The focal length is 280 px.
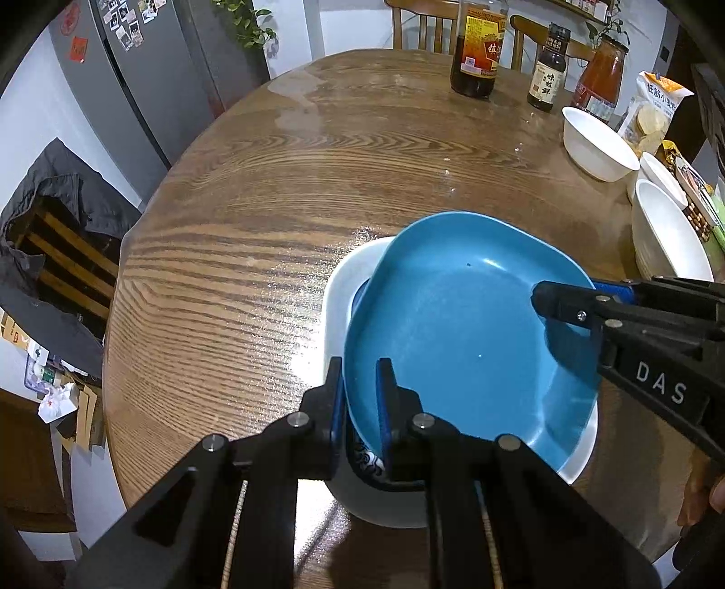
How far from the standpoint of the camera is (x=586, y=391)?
4.04 inches

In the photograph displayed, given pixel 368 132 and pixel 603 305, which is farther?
pixel 368 132

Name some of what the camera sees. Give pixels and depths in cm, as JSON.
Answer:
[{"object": "blue plate", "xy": [462, 326], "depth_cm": 13.6}]

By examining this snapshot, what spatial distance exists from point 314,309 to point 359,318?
0.049m

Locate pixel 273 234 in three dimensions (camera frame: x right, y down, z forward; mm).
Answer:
(-66, -45, 193)

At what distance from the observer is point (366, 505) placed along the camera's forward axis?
10.2cm

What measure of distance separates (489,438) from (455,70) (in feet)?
1.354

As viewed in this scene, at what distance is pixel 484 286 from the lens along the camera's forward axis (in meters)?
0.143

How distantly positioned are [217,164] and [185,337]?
0.628 feet

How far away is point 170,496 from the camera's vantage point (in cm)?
4.3

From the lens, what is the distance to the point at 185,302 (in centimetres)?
17.2

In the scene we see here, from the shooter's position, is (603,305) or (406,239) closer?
(603,305)

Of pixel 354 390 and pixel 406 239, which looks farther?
pixel 406 239

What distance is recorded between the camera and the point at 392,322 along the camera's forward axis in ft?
0.445

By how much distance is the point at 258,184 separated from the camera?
220 millimetres

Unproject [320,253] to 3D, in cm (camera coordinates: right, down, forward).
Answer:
(-2.9, -2.9, 18.3)

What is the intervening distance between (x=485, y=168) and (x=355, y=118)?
15.2cm

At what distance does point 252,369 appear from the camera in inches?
5.95
